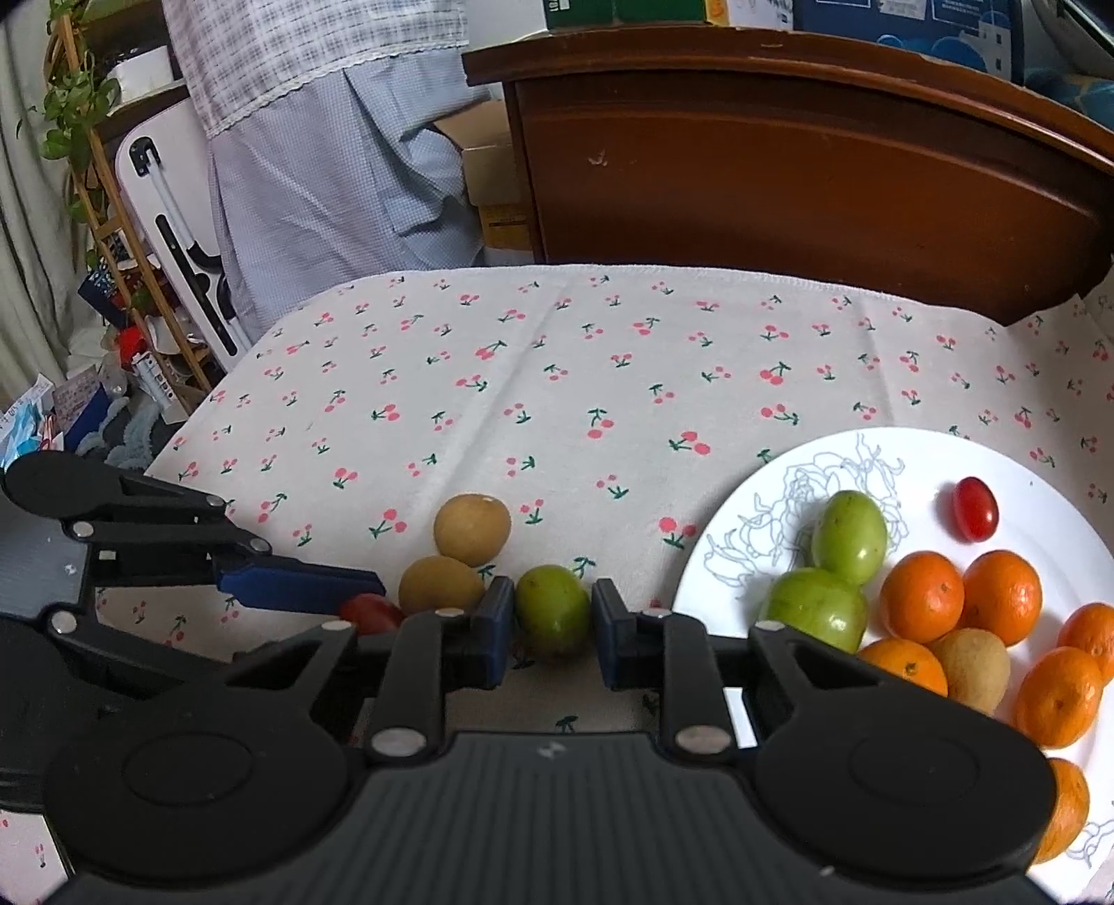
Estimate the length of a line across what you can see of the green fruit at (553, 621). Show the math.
True size: about 2.6 cm
Edges: (553, 564), (553, 658)
Size in the image = 658 - 564 = 94 px
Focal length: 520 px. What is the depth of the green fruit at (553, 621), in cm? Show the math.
Depth = focal length * true size / size in the image = 520 * 2.6 / 94 = 14.4 cm
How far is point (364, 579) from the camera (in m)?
0.17
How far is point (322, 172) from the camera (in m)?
0.47
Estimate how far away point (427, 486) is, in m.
0.22
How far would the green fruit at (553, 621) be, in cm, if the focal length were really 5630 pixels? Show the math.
Depth = focal length * true size / size in the image = 5630 * 2.6 / 94 = 155.7 cm
